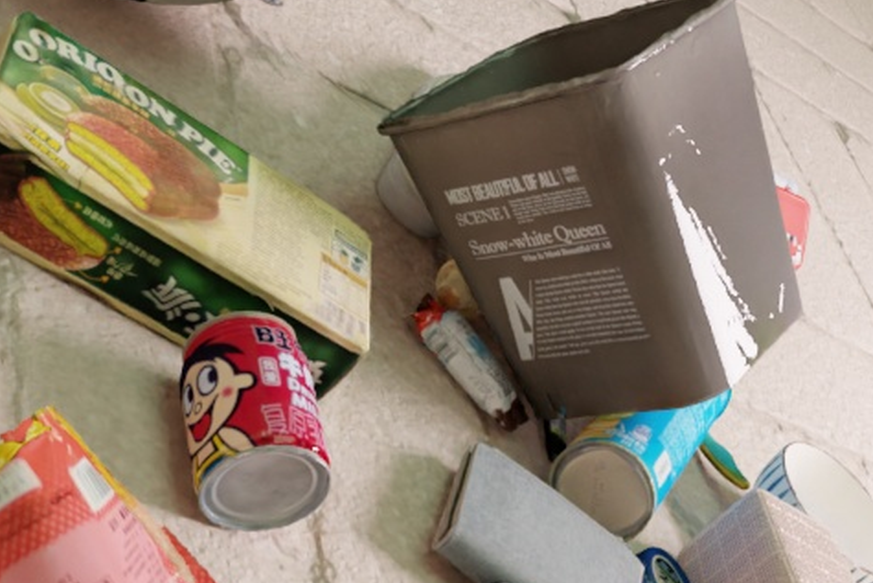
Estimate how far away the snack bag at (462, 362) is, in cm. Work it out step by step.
Edges: (419, 301), (520, 425)
Physical size across the view ~ 10.1 cm
Apparent size = sqrt((520 - 419)**2 + (425 - 301)**2) = 160 px
Focal length ~ 1690 px
Depth = focal length * physical size / apparent size = 1690 * 10.1 / 160 = 106.7 cm
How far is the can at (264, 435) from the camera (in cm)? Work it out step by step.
Edges: (232, 313), (272, 529)
Physical size across the view ~ 11.0 cm
Apparent size = sqrt((272 - 232)**2 + (529 - 313)**2) = 220 px
Depth = focal length * physical size / apparent size = 1690 * 11.0 / 220 = 84.5 cm
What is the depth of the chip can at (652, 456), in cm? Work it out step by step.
Edges: (725, 391), (623, 540)
Physical size across the view ~ 12.0 cm
Apparent size = sqrt((725 - 623)**2 + (540 - 391)**2) = 181 px
Depth = focal length * physical size / apparent size = 1690 * 12.0 / 181 = 112.0 cm
